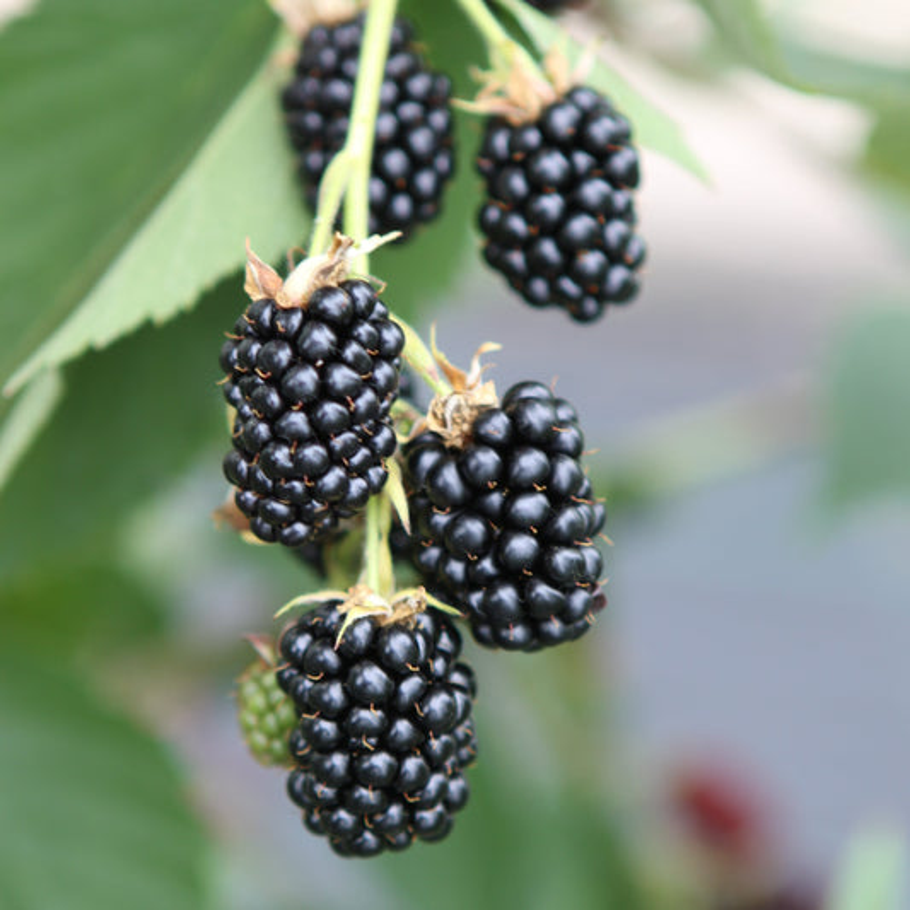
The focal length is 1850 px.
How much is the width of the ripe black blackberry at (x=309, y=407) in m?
Around 0.018 m across.
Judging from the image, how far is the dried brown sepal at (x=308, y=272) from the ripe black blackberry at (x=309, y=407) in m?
Straight line: 0.015 m.
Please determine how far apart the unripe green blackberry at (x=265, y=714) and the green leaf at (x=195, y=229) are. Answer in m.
Around 0.060 m, point to point.
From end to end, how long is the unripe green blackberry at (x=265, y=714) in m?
My estimate is 0.013 m.
